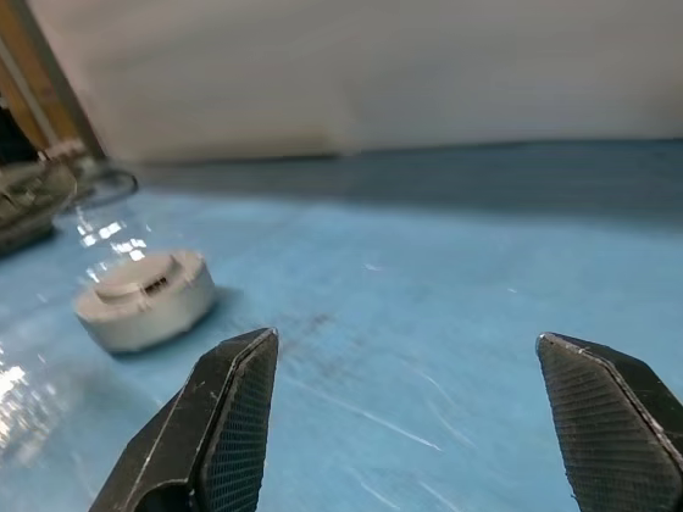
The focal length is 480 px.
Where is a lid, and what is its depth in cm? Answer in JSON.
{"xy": [142, 277], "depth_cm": 33.4}
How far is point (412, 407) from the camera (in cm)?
23.6
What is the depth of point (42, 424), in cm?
30.6
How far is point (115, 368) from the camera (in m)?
0.342
